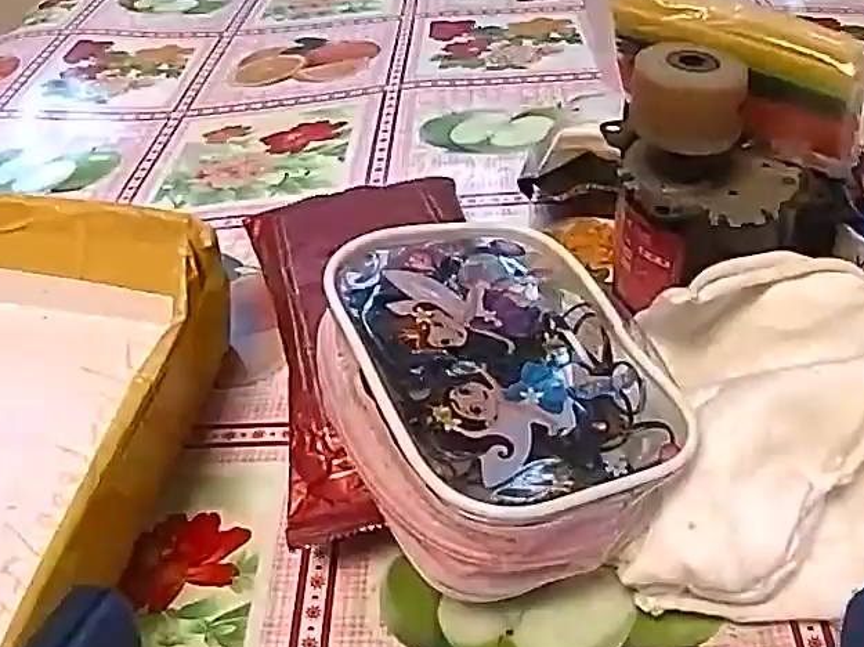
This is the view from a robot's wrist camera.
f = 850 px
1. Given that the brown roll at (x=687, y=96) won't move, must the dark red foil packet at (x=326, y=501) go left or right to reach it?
Right
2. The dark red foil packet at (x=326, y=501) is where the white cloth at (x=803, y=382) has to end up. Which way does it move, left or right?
Left
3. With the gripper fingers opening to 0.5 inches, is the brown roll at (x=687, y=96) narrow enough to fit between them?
No
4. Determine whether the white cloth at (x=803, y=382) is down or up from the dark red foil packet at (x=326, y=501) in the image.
Up
